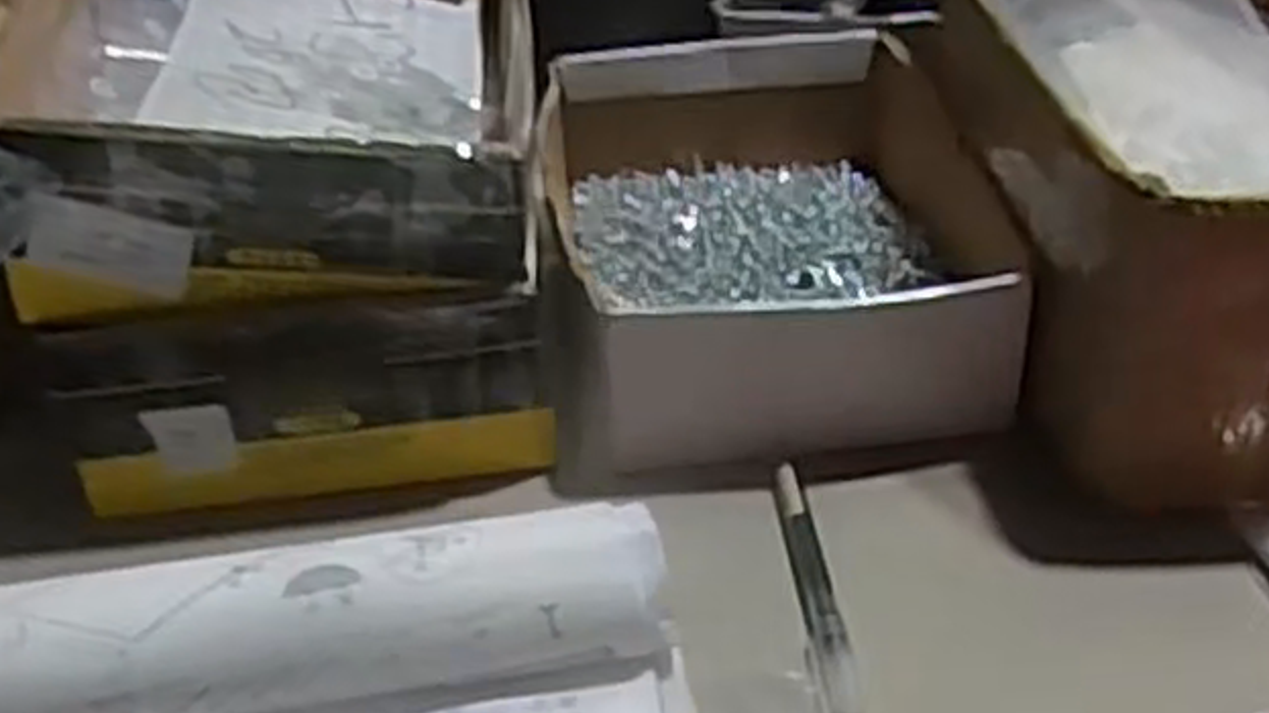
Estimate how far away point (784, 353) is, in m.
0.619
